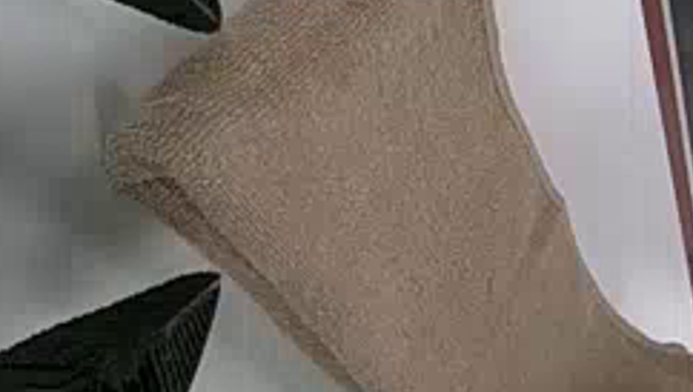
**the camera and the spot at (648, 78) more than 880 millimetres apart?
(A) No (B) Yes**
(A)

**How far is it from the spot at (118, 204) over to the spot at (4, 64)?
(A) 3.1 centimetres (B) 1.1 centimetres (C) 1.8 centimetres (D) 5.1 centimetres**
(D)

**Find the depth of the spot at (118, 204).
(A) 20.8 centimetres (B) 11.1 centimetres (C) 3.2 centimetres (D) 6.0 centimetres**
(A)

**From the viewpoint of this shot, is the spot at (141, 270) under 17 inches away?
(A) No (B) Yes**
(B)

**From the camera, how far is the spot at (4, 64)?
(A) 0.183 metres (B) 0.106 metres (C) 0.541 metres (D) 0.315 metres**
(A)

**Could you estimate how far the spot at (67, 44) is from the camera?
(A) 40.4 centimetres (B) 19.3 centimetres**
(B)

